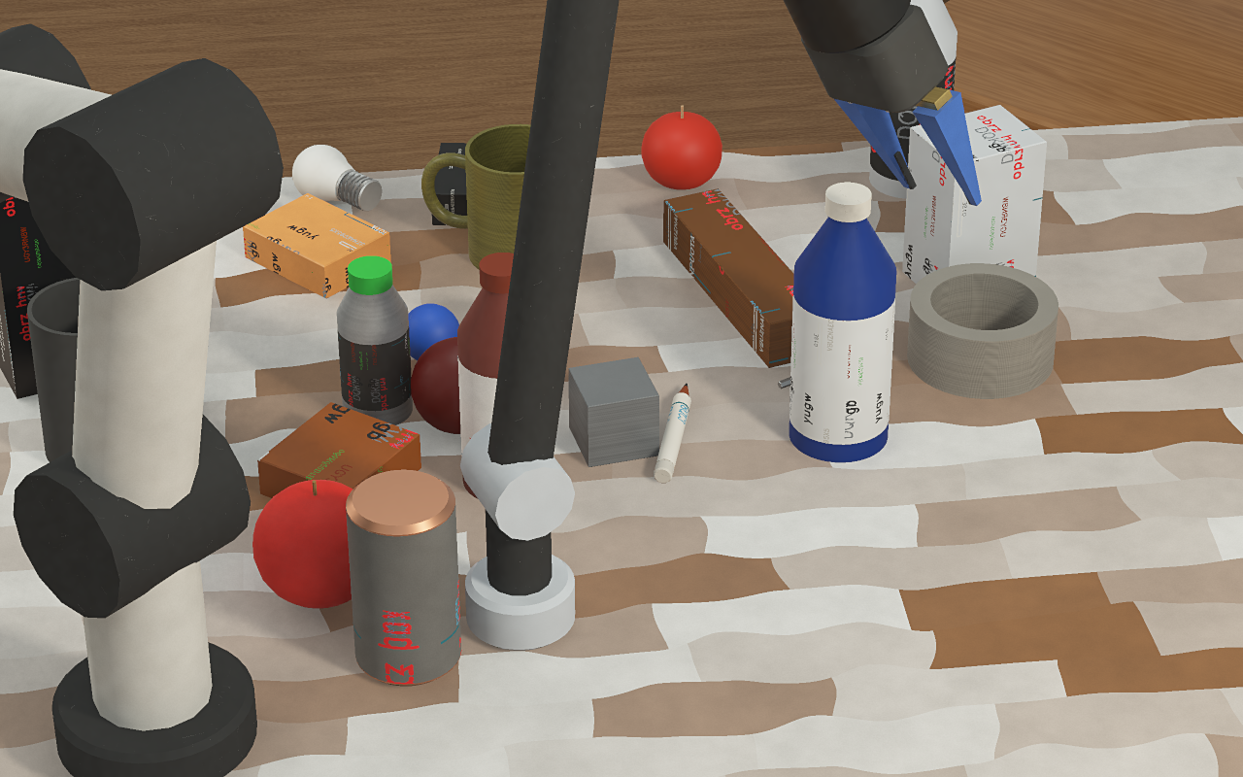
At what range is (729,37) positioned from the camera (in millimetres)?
4154

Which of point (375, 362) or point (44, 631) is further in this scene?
point (375, 362)

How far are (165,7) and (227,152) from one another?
2.699 metres

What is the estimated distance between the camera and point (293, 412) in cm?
216.5

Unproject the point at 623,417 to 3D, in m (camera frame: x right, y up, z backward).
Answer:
(0.002, -0.019, -2.093)

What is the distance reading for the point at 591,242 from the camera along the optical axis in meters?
2.357

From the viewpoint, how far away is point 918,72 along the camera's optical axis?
1846 mm

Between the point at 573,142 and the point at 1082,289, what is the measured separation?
2.115 feet

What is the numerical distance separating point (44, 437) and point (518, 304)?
441mm

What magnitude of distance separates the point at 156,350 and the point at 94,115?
0.466ft

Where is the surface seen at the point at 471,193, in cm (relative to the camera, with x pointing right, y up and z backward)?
(-11.1, 14.4, -229.4)

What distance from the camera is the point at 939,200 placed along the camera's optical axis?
223.8 centimetres

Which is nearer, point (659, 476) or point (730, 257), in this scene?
point (659, 476)

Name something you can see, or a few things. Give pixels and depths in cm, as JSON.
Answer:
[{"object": "block", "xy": [614, 412], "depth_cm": 208.9}, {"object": "marker", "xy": [672, 436], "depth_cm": 211.6}]

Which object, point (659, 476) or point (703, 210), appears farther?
point (703, 210)

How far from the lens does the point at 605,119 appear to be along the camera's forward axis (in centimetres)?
396.3

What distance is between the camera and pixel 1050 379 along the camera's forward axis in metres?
2.197

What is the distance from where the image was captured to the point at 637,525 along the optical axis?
80.79 inches
